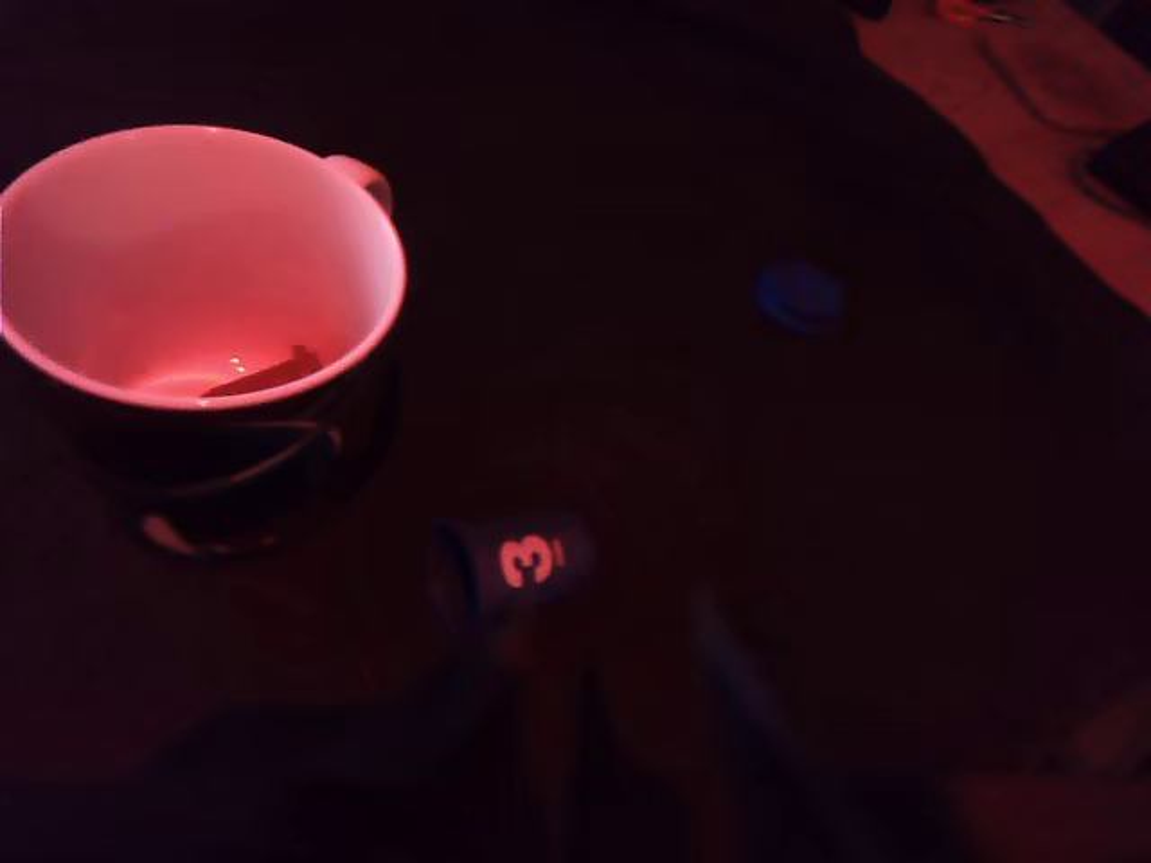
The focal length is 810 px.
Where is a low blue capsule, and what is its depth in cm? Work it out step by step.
Pixel: (801, 299)
Edge pixels: (758, 275), (838, 315)
Apparent size = √((838 - 758)² + (315 - 275)²) = 89 px
Real size ≈ 3.6 cm
Distance = focal length · real size / apparent size = 810 · 3.6 / 89 = 32.8 cm
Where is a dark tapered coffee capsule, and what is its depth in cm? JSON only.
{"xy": [511, 563], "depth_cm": 20.7}
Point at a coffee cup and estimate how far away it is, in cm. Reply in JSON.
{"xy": [198, 272], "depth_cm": 21.1}
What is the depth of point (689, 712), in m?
0.22
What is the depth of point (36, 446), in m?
0.22
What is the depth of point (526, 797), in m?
0.20
